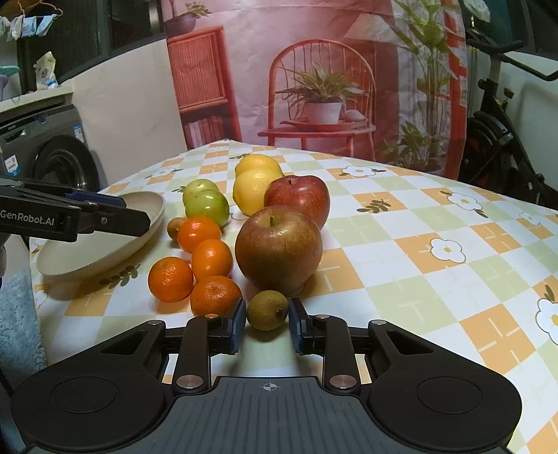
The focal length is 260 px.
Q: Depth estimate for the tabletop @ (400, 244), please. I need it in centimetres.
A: 22.9 centimetres.
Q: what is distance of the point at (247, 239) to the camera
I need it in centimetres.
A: 17.7 centimetres.
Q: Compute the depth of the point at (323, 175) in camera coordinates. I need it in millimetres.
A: 397 millimetres.
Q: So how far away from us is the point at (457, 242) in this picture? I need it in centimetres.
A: 21.8 centimetres.
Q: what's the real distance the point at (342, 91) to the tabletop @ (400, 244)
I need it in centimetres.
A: 83.5 centimetres.
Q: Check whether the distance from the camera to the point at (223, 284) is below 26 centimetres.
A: Yes.
